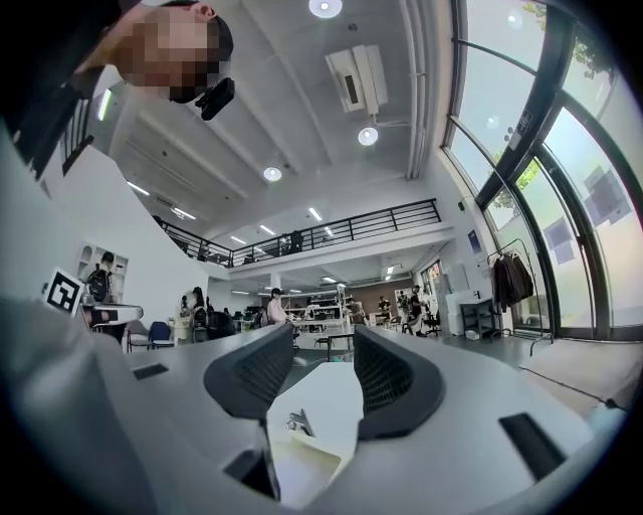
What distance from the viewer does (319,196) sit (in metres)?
5.363

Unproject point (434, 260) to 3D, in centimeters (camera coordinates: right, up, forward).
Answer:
(417.7, -28.9, 490.4)

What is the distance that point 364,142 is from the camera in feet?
11.180

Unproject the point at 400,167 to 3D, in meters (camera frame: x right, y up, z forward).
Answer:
(2.638, 2.858, 4.415)

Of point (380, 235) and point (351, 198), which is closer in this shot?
point (380, 235)

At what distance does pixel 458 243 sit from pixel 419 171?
8.471 feet

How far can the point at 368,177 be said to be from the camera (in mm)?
4781

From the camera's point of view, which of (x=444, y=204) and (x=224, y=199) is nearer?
(x=444, y=204)

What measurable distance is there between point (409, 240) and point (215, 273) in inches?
260.89

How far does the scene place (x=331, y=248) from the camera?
4.325 metres

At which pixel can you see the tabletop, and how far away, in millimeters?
[332,386], 638 millimeters

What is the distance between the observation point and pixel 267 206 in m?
6.185

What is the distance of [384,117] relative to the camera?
3.345 metres

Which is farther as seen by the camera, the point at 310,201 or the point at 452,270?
the point at 310,201

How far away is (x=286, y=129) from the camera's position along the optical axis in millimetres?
3987

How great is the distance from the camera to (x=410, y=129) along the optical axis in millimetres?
3550

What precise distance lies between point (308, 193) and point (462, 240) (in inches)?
200.50

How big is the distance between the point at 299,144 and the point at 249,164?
201.6 centimetres
